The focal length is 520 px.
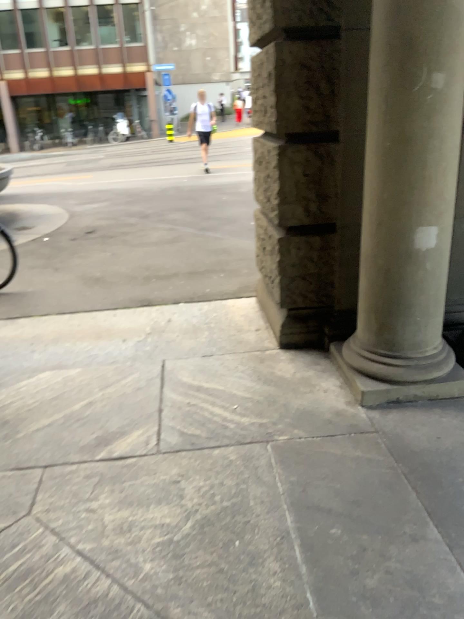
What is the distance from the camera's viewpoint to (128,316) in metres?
3.90

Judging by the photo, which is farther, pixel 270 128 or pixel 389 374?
pixel 270 128

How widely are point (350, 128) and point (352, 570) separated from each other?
2.17 m

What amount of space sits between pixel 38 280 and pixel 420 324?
350 centimetres

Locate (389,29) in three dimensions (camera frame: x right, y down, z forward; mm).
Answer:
(654, -1131, 2150)

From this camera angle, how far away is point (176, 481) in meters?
2.14

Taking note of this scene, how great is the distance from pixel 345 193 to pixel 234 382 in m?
1.24

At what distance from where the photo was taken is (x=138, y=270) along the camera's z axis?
491 cm

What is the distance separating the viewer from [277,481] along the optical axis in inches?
83.2

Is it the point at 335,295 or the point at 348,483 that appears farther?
the point at 335,295

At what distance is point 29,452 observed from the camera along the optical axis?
7.79ft

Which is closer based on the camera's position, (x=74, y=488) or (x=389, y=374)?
(x=74, y=488)

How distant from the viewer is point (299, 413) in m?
2.56

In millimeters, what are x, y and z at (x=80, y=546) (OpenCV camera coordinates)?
(-536, 863, 1842)

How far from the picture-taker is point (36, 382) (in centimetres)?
301

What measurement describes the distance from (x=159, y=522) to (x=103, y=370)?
1.33m

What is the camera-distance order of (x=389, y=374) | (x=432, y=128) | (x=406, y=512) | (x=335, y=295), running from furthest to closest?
(x=335, y=295) → (x=389, y=374) → (x=432, y=128) → (x=406, y=512)

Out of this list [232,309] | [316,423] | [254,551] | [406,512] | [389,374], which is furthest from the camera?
[232,309]

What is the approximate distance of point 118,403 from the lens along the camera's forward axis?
2.73 meters

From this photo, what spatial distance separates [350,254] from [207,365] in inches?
42.2

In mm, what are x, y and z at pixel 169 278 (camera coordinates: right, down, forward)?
(-557, -222, 4688)

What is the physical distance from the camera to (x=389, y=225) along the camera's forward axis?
8.07 feet

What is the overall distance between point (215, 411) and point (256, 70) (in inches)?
70.9
